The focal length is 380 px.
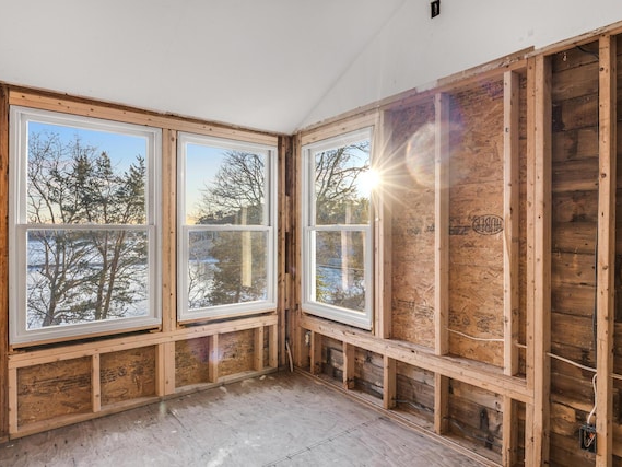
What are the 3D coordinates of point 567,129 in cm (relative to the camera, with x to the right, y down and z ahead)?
(145, -59, 213)

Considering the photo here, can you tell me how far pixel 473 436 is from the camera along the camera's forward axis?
8.51 feet

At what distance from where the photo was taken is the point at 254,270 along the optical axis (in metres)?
3.97

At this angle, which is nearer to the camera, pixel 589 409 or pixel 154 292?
pixel 589 409

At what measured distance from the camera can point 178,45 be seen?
2748 millimetres

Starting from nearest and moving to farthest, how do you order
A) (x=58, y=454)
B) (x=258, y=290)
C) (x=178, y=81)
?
(x=58, y=454) → (x=178, y=81) → (x=258, y=290)

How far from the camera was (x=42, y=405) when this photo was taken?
293 cm

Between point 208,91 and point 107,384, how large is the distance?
255 centimetres

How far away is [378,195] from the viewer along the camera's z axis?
10.3ft

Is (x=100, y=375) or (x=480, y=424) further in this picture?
(x=100, y=375)

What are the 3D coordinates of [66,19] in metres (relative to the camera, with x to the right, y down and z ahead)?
(-1.49, -1.31, 2.38)

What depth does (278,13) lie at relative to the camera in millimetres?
2697

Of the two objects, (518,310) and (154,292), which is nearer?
(518,310)

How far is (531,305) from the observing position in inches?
86.6

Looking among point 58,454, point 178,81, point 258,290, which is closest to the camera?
point 58,454

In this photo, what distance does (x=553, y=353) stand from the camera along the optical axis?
7.19ft

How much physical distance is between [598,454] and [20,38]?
13.4 ft

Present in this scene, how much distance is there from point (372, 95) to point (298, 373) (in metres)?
2.76

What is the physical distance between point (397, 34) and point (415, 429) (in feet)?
9.66

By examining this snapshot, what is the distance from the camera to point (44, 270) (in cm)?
293

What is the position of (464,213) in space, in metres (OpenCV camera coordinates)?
(1.07, -0.14, 2.66)

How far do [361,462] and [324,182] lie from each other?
241 cm

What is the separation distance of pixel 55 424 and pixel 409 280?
2.88 m
